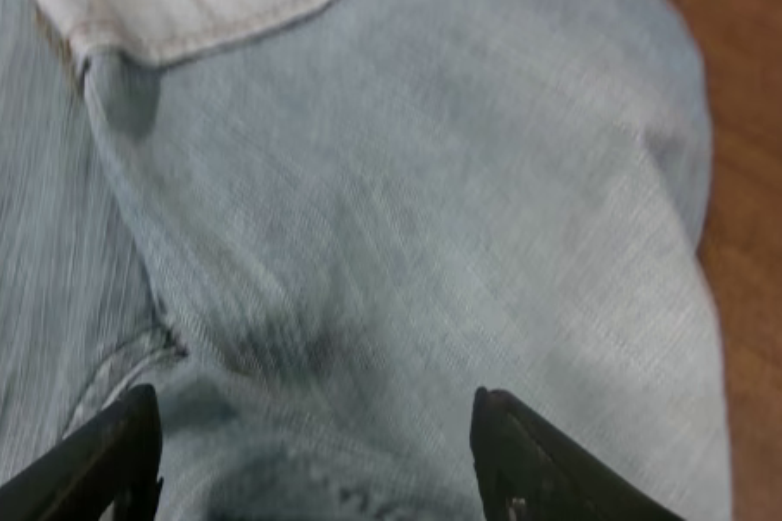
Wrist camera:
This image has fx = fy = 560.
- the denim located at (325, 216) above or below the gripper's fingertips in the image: above
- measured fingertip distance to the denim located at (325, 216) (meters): 0.079
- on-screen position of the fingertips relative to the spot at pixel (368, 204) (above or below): below
